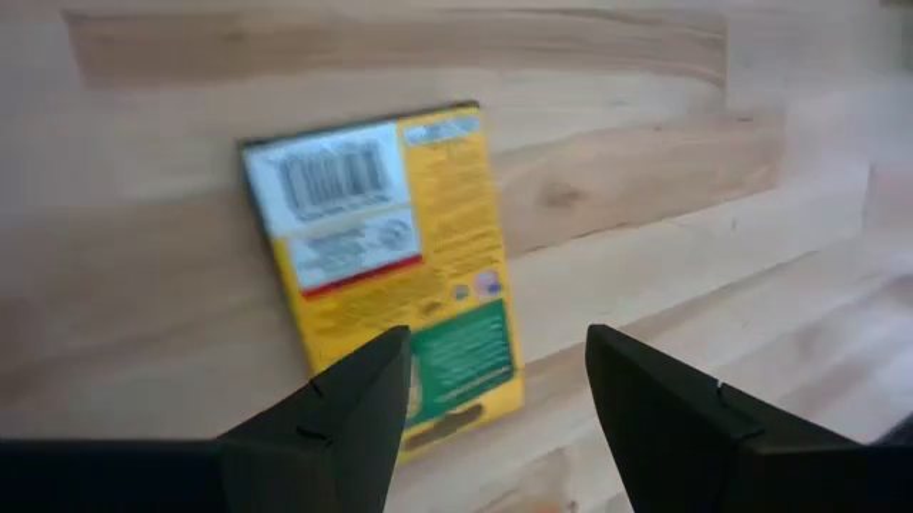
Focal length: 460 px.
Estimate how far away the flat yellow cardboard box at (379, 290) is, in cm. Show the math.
Actual size: about 7.1 cm
Opposite edges: (290, 306), (505, 268)
Size in the image = sqrt((505 - 290)^2 + (306 - 268)^2) = 218 px
Distance = focal length * actual size / size in the image = 460 * 7.1 / 218 = 15.0 cm
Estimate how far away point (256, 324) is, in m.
0.14
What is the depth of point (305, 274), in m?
0.13
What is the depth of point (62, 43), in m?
0.11
